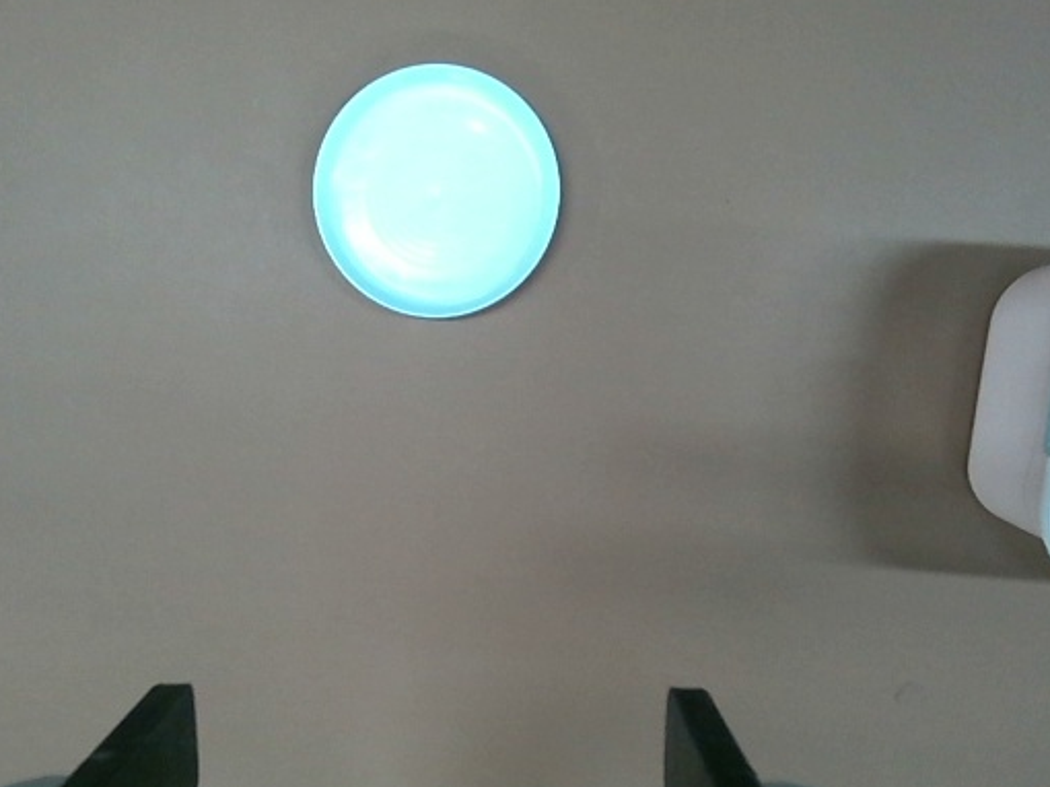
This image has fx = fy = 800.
Tell me how wide the light blue plate seen at [439, 174] is.
1: 12.1 inches
2: 7.2 inches
2
